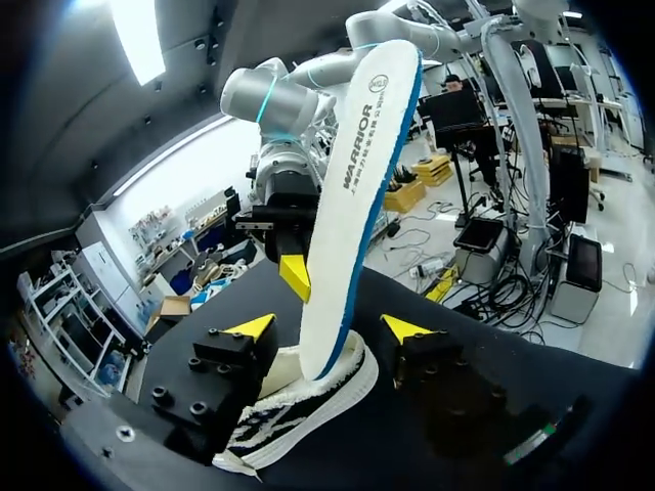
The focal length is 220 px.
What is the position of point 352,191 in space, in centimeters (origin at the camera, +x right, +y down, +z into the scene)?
(1.2, -2.6, 11.3)

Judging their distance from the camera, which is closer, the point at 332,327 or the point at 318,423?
the point at 332,327

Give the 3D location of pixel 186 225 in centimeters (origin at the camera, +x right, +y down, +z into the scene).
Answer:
(-306.4, -31.0, 391.6)

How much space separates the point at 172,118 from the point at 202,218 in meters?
2.30

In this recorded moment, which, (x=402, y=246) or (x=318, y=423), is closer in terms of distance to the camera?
(x=318, y=423)

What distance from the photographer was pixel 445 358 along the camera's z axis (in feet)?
0.22

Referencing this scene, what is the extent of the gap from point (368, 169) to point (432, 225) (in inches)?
73.54

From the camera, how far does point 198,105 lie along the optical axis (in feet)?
10.51

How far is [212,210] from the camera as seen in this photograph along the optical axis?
410.2cm

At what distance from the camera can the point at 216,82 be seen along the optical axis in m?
2.78

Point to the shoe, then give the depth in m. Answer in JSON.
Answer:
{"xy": [308, 400], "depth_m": 0.151}

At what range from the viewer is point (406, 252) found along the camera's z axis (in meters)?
1.62

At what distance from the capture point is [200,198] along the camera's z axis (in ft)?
12.98

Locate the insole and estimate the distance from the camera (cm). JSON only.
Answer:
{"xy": [358, 184], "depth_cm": 10.7}

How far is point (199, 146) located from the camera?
368.7 centimetres

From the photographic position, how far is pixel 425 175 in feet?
7.76

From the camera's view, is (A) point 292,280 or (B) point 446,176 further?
(B) point 446,176

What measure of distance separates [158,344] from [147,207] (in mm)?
4539

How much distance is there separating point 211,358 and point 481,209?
51.46 inches
